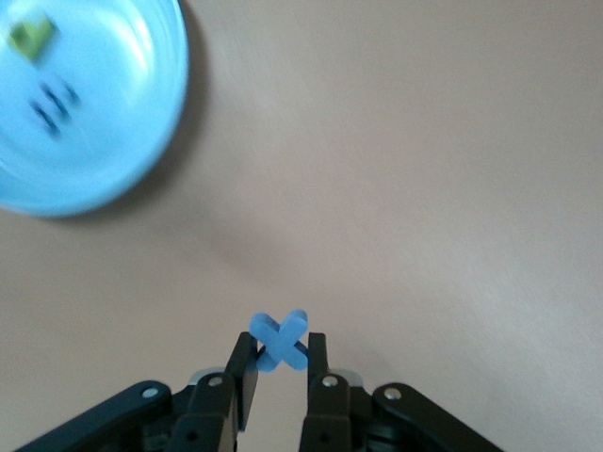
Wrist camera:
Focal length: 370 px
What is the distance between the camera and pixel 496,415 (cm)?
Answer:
Close to 25 centimetres.
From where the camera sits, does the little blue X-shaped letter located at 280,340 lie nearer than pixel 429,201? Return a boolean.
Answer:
true
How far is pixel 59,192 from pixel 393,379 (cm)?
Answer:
Roughly 26 centimetres in a straight line.
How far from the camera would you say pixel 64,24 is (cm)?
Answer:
25 centimetres, roughly.
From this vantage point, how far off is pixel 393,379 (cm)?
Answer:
The depth is 26 centimetres.
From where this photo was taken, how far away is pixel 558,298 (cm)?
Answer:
The depth is 24 centimetres.
